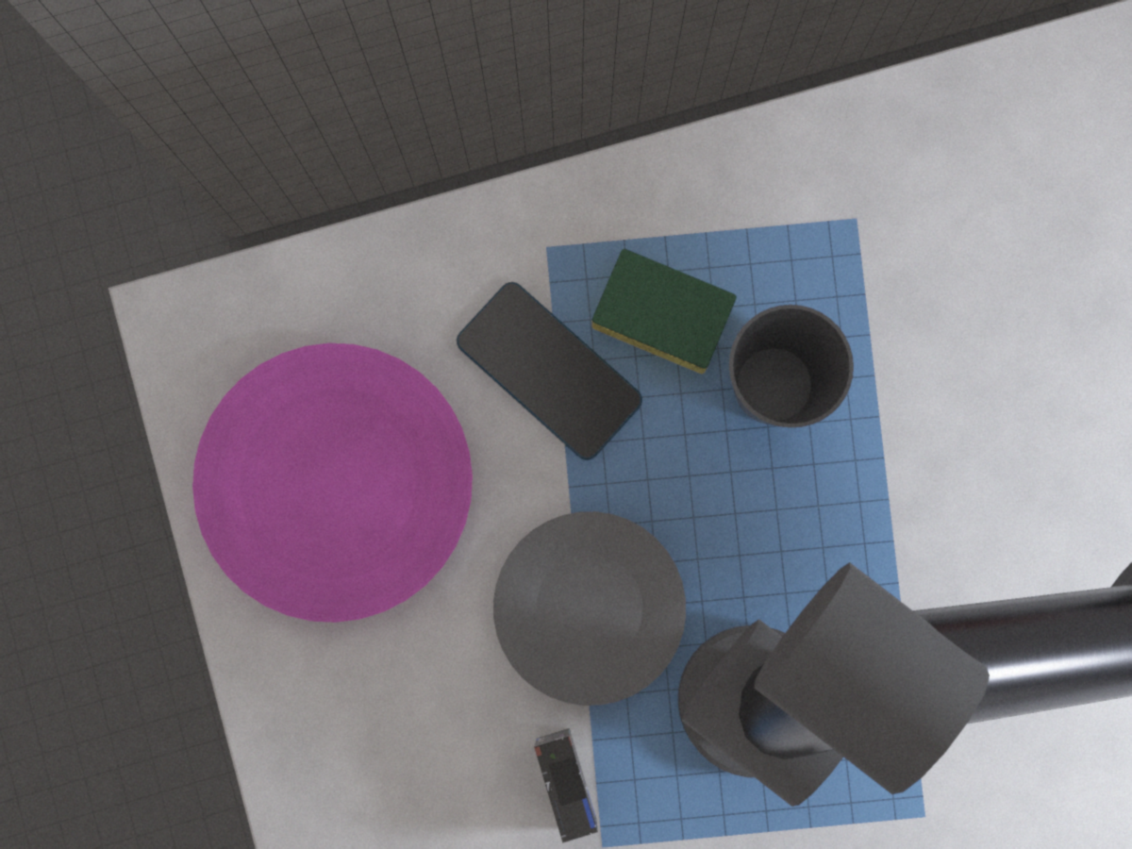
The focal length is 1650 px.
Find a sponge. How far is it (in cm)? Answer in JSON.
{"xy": [663, 310], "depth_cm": 127.4}
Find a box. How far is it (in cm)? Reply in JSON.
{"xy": [566, 785], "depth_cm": 118.9}
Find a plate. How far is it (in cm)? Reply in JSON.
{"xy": [332, 482], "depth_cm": 129.1}
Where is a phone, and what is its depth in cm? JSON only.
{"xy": [549, 371], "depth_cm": 129.5}
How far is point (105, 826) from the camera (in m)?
2.061
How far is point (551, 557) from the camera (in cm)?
128.0
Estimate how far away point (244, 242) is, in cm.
214.2
